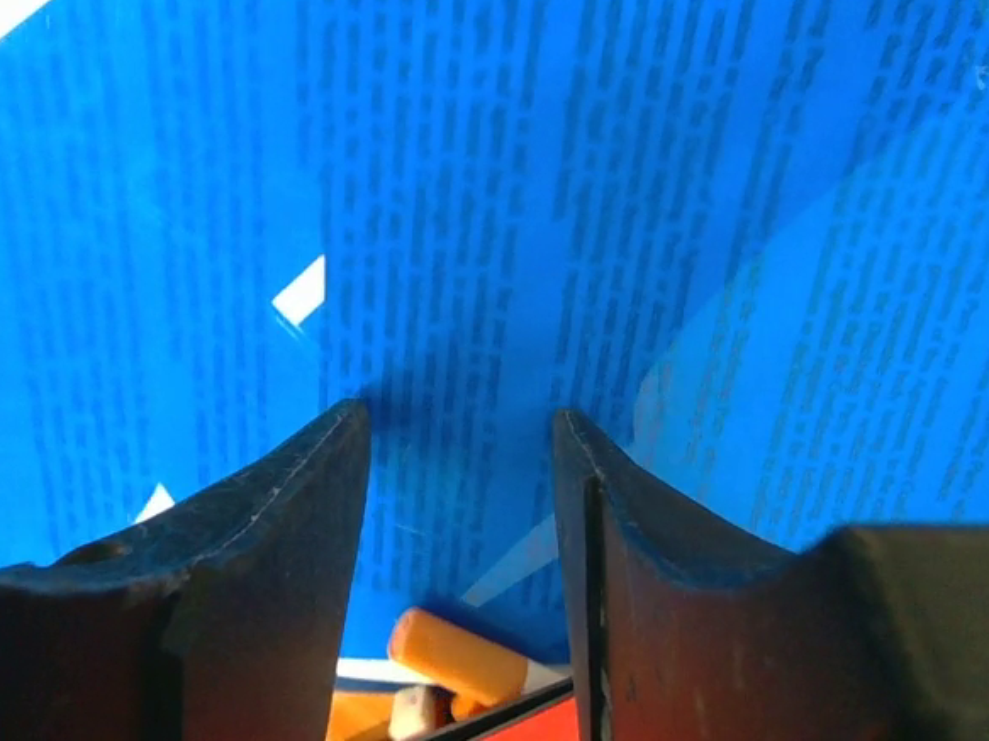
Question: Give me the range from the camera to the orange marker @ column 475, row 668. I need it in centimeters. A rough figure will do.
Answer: 16 centimeters.

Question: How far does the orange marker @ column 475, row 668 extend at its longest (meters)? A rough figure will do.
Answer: 0.03 meters.

